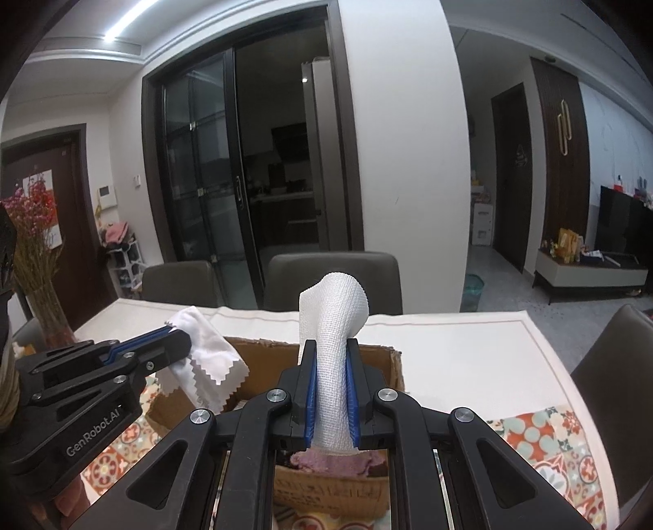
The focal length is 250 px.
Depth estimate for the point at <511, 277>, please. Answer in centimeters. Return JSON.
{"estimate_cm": 217.2}
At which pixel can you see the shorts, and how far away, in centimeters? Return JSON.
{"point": null, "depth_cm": null}
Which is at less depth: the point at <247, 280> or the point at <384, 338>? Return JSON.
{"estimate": "point at <384, 338>"}
